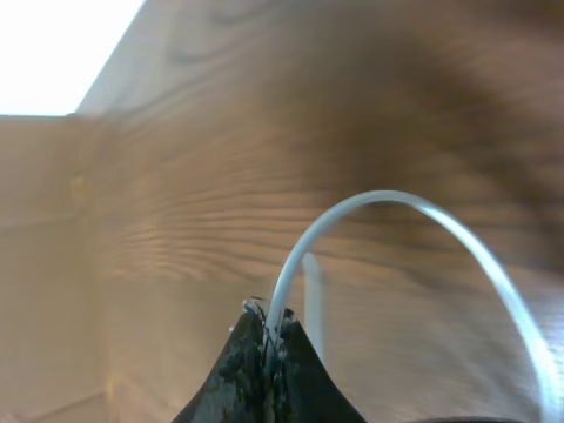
Estimate how far from the lens the point at (180, 364) is. I need it in cm. Number only.
=> 50.0
So how far away from us is the point at (217, 155) in this picture? I need it in cm. Number only.
=> 36.9
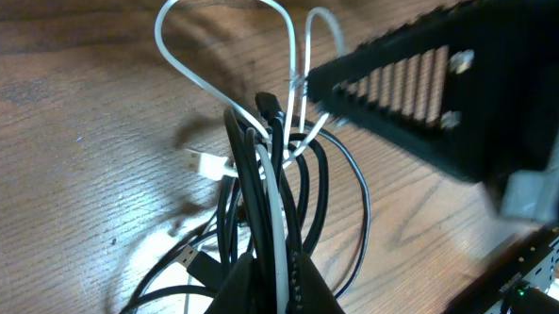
Estimate how far from the lens the point at (159, 113) is. I need it in cm. Number only.
=> 17.7
So how far away from us is the point at (251, 311) in this picture? I need it in cm. Number only.
=> 6.8
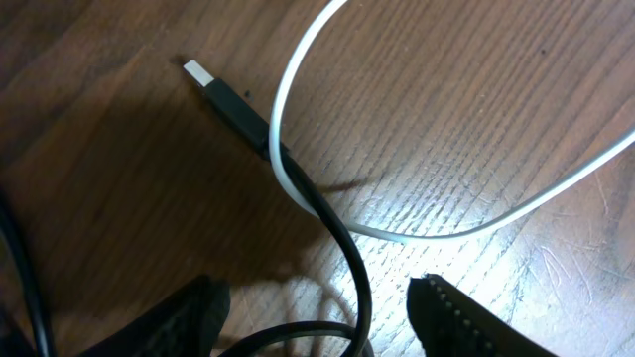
Estimate how far from the lens the point at (63, 183) is. I need it in cm. Number only.
=> 11.2
So how far away from us is the point at (403, 236) in this picture? I need it in cm. Number only.
=> 13.4
